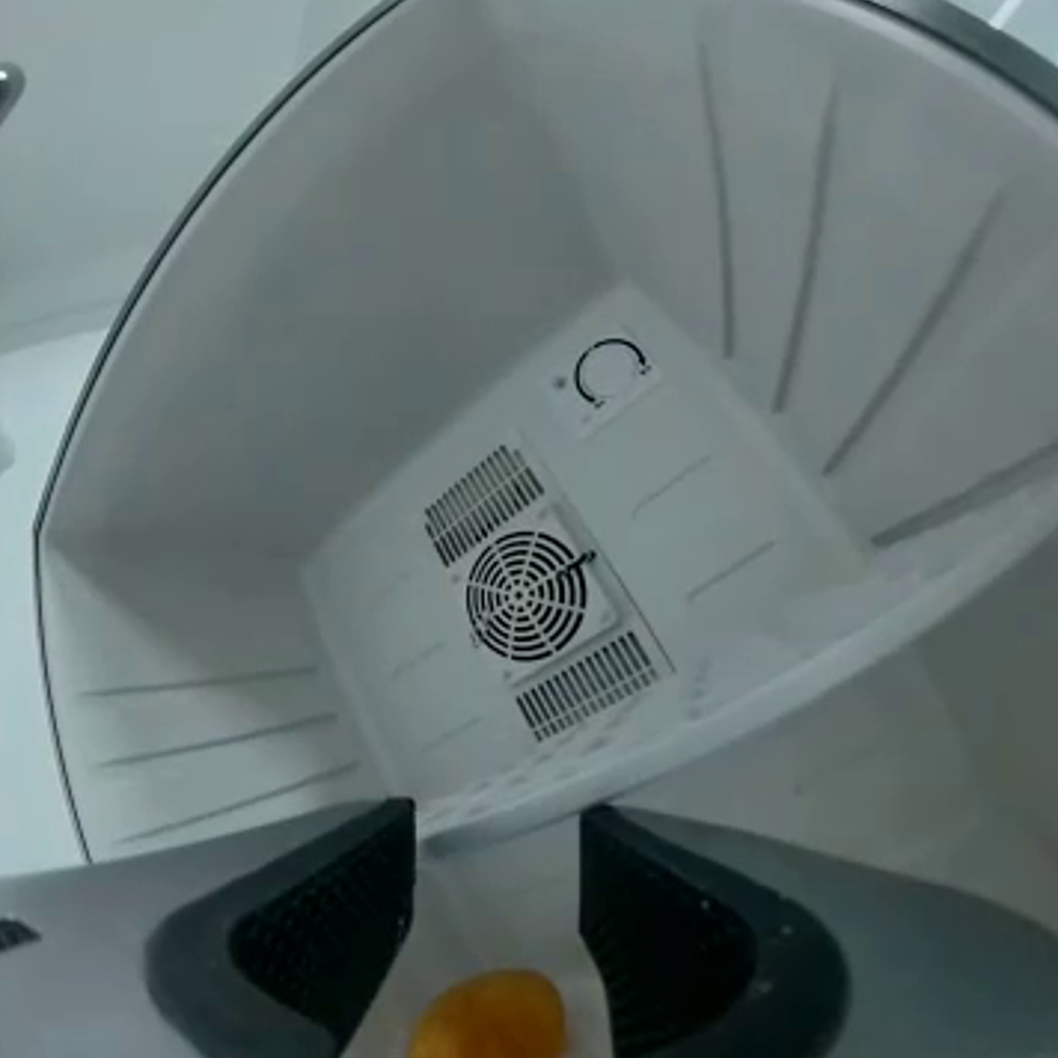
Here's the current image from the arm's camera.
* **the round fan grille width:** 7.5 cm
